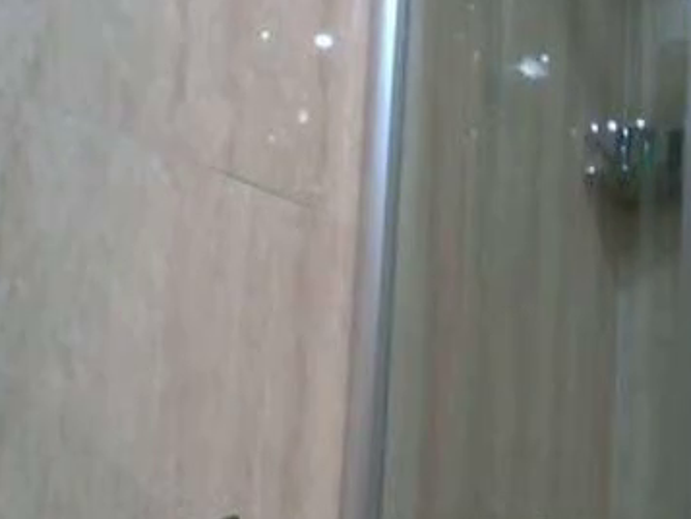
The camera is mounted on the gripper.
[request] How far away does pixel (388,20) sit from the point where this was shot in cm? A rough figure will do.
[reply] 84
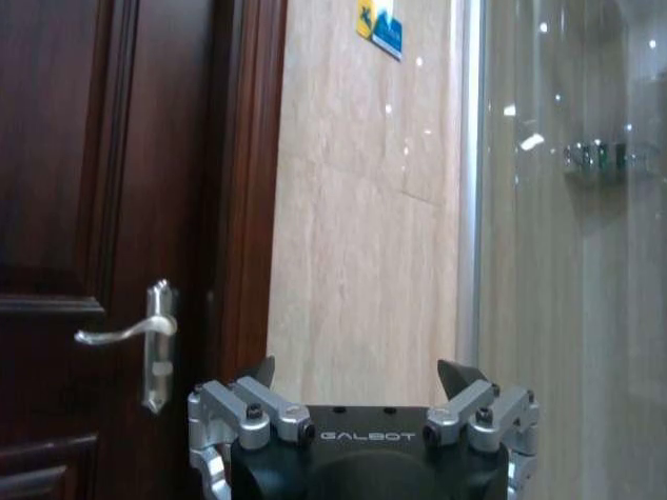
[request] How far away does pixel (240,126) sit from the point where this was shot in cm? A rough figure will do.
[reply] 49
